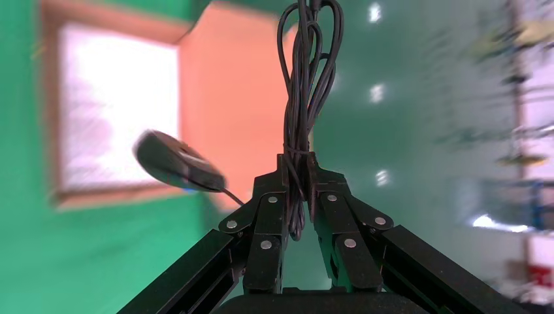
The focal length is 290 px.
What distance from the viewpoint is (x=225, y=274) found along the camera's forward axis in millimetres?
93

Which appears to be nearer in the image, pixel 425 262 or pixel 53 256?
pixel 425 262

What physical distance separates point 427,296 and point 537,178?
3.647 m

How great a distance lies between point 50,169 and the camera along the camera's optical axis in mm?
343

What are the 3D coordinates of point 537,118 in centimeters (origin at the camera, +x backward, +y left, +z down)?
(-271.5, -249.3, -40.5)

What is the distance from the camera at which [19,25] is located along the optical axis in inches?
12.96

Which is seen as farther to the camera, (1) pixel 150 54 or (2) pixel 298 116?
(1) pixel 150 54

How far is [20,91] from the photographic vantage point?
1.075 feet

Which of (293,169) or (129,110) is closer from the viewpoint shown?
(293,169)

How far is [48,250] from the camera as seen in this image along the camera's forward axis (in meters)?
0.340

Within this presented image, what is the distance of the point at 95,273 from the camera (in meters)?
0.371

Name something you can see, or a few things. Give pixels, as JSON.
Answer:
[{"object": "coiled cord", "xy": [303, 85]}]

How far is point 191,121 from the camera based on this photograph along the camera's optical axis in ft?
1.400

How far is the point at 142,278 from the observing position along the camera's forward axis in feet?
1.336

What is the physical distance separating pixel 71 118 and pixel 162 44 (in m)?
0.171

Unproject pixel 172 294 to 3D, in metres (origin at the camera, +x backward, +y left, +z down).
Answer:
(-0.073, 0.027, 0.034)

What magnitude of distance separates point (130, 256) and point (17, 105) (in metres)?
0.231

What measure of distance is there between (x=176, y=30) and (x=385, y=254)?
447 millimetres
